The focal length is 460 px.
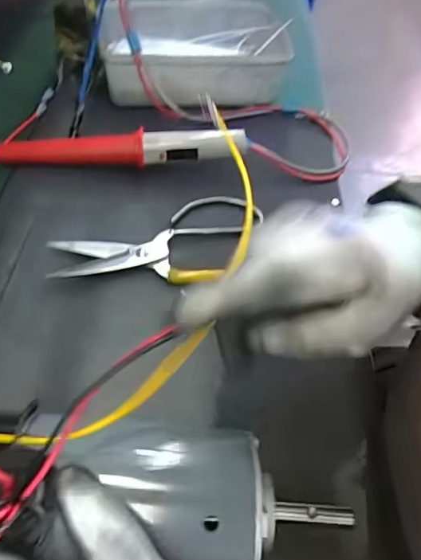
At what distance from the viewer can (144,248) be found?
1.327ft

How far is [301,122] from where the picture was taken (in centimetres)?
56.0

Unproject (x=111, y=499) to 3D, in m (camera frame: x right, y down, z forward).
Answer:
(-0.044, 0.097, 0.210)

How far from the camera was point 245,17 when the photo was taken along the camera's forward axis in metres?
0.615

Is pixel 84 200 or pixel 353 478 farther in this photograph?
pixel 84 200

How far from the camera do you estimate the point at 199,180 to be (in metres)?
0.458

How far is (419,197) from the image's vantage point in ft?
0.963

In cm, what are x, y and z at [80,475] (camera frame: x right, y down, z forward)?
(-5.9, 8.8, 21.1)

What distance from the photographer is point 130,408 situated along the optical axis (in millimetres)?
216

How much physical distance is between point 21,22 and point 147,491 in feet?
2.229

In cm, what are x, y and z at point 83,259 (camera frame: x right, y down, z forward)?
(-11.0, -1.8, 39.4)

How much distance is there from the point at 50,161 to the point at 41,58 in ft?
0.851

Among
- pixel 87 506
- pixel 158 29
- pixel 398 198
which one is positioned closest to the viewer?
pixel 87 506

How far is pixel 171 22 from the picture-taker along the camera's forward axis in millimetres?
597

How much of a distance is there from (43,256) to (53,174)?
11.0 centimetres

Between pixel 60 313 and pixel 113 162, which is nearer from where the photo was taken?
pixel 60 313

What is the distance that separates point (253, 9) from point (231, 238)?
388 millimetres

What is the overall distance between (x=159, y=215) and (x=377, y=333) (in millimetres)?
267

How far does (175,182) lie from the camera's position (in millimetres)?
457

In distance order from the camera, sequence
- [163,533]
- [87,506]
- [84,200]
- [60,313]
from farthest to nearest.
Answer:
[84,200]
[60,313]
[163,533]
[87,506]

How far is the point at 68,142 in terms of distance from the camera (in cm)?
45.2

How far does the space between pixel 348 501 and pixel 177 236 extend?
243 mm

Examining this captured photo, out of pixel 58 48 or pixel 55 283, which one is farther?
pixel 58 48
